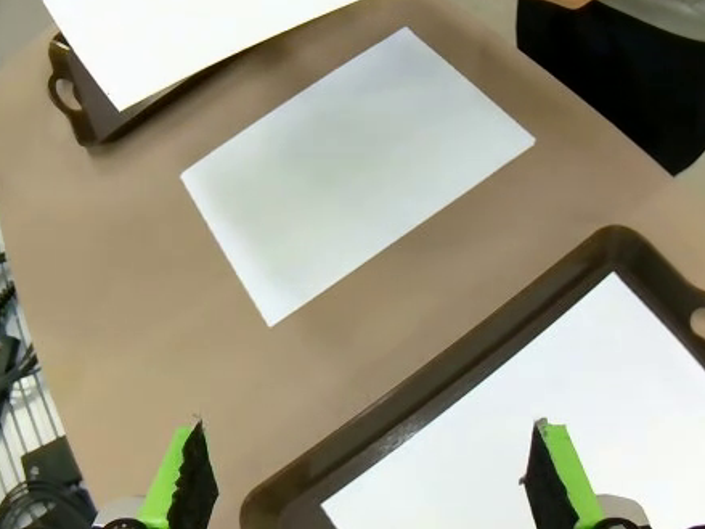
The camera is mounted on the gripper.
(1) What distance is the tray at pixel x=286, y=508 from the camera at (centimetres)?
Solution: I'd say 42.0 cm.
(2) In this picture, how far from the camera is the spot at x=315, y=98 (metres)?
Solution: It's 0.596 m away.
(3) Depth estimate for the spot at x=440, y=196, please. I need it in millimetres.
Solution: Approximately 514 mm.
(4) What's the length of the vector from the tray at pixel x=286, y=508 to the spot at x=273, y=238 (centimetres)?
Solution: My estimate is 24.1 cm.
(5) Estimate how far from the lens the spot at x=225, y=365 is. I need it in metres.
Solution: It's 0.491 m away.
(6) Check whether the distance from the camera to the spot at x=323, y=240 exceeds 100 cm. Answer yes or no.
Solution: No.
